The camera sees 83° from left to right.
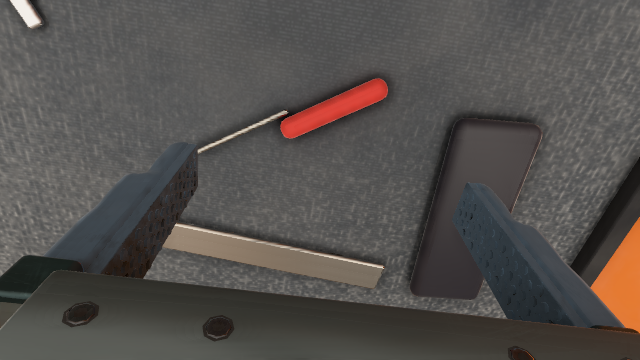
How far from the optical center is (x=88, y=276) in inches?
2.42

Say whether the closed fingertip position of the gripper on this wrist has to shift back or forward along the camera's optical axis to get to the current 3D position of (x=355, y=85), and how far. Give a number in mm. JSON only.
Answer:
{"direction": "forward", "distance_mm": 84}

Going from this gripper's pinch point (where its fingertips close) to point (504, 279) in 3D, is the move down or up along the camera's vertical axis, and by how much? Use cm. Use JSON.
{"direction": "down", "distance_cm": 3.1}

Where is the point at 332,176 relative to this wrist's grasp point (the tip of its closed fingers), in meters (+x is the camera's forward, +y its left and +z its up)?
(0.116, -0.004, 0.004)

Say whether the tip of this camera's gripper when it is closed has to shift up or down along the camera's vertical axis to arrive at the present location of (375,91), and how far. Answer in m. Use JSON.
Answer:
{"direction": "up", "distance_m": 0.057}

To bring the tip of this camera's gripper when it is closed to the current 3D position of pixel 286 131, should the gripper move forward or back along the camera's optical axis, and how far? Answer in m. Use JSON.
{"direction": "forward", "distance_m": 0.085}

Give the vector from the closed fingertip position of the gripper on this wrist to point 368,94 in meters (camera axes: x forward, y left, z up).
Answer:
(0.073, -0.025, 0.055)

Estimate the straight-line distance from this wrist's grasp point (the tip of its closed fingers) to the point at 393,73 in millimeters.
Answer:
115

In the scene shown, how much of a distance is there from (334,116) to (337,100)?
0.010 m

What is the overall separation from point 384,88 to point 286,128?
67 millimetres

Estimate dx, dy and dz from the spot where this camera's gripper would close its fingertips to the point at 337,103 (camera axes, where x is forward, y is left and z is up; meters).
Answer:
(0.077, -0.006, 0.050)

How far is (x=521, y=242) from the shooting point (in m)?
0.117

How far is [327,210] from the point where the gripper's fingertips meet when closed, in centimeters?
13.2

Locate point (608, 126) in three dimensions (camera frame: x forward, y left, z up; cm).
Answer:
(25.1, -20.0, 3.7)

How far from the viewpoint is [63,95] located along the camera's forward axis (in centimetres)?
23.9

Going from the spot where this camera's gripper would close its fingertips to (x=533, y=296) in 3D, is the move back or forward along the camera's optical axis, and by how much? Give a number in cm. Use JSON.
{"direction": "back", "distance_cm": 5.0}

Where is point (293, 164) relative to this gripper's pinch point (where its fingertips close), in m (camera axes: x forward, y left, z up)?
(0.111, 0.024, 0.013)

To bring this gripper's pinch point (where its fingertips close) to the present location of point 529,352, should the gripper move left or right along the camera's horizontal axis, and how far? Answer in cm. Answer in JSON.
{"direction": "right", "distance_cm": 3.1}

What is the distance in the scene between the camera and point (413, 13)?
216mm
